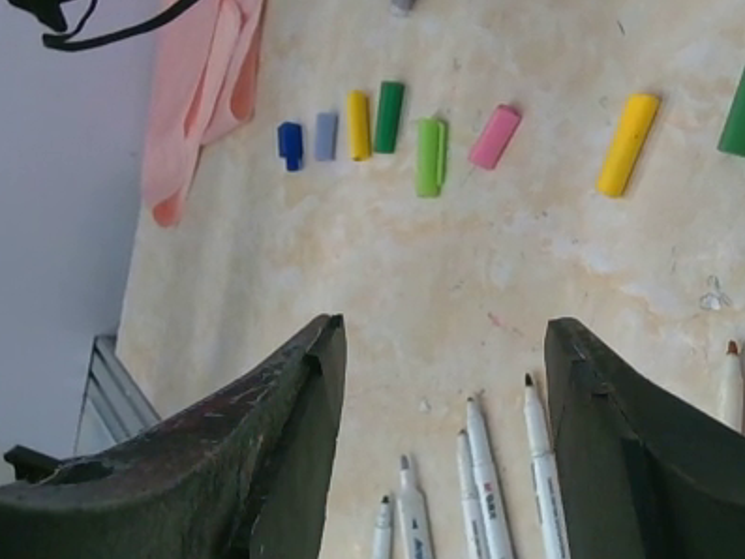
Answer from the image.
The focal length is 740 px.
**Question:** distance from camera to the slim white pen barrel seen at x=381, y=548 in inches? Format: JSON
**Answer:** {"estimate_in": 15.0}

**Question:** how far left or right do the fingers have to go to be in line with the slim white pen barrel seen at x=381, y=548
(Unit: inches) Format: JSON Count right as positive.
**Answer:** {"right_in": -1.6}

